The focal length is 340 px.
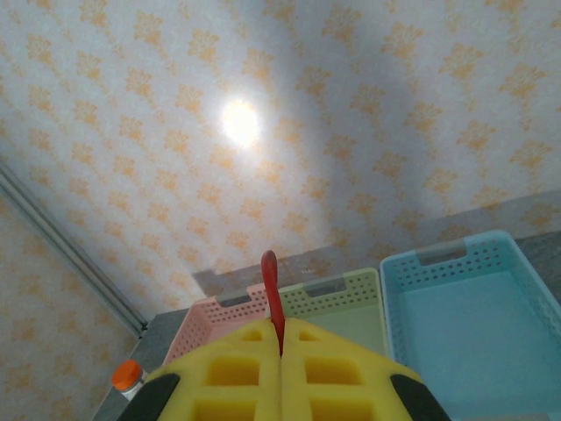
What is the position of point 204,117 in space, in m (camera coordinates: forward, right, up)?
(0.625, -0.145, 0.164)

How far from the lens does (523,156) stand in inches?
22.03

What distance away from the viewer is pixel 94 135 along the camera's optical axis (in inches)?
27.03

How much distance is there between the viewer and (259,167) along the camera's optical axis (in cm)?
65.9

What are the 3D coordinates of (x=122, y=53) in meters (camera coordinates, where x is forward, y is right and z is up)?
(0.587, -0.279, 0.267)

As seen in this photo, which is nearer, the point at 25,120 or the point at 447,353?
the point at 447,353

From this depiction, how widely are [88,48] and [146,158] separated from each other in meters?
0.214

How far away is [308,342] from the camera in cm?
7.6

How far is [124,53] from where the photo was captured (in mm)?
586

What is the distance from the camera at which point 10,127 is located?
714 millimetres

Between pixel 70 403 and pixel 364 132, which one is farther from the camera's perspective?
pixel 70 403

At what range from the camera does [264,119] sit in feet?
1.991

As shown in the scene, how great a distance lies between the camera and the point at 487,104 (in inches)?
20.79

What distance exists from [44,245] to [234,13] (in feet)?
2.294

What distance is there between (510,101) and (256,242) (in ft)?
1.740

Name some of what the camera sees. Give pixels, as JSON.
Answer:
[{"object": "red cable", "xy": [273, 294]}]

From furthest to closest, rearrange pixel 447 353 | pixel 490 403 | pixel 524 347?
1. pixel 447 353
2. pixel 524 347
3. pixel 490 403

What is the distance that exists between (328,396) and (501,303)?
597 millimetres
